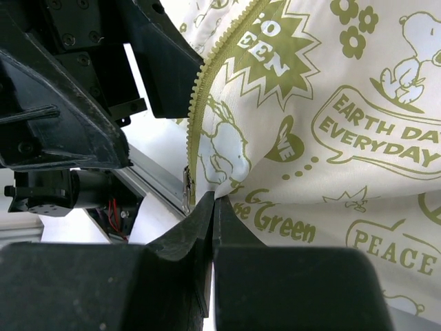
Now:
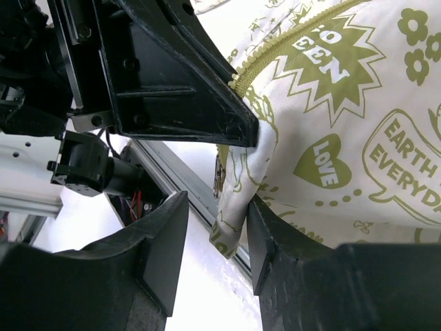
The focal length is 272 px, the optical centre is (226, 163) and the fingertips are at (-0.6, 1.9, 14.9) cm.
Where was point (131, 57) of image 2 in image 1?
[1, 77]
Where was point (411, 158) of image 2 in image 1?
[363, 124]
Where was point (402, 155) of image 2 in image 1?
[353, 123]
